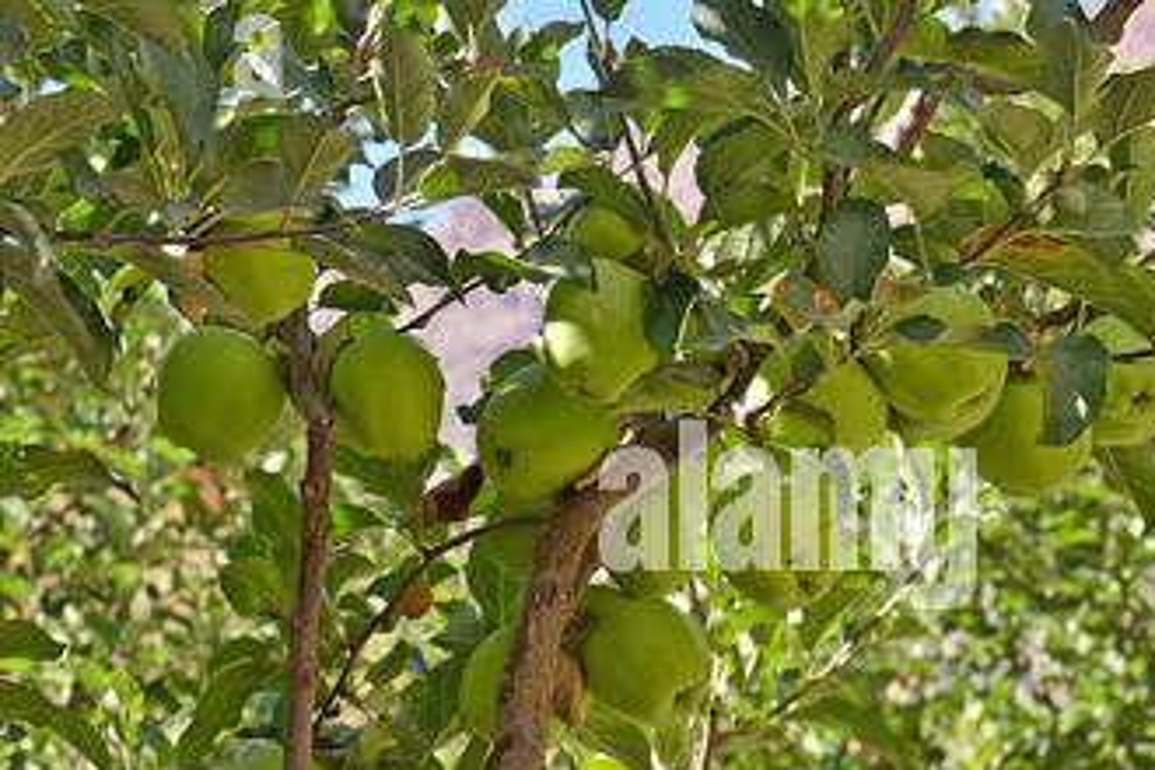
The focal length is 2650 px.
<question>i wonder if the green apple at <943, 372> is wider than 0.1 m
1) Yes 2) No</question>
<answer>2) No</answer>
